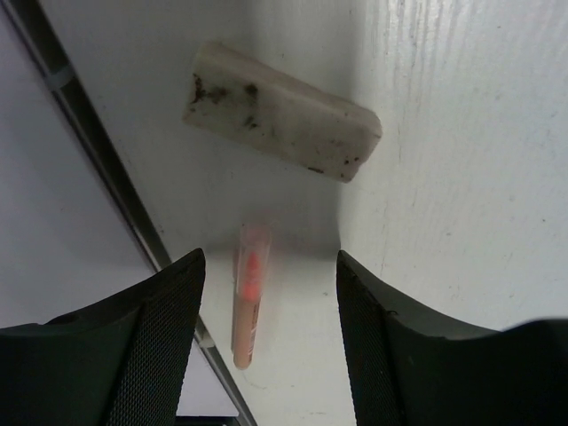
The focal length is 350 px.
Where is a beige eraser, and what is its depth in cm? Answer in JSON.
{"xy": [247, 102], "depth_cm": 9.0}
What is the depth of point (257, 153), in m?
0.11
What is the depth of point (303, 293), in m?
0.17
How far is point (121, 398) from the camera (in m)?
0.07
